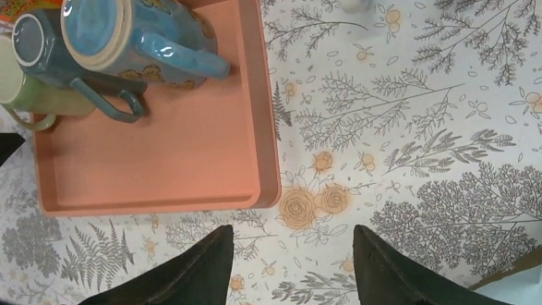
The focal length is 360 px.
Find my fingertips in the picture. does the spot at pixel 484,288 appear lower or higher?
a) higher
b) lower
b)
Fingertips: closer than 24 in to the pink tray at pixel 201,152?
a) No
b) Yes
b)
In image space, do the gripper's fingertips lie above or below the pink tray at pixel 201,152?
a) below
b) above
a)
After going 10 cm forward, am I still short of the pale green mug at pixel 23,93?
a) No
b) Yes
b)
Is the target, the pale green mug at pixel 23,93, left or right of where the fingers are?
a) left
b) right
a)
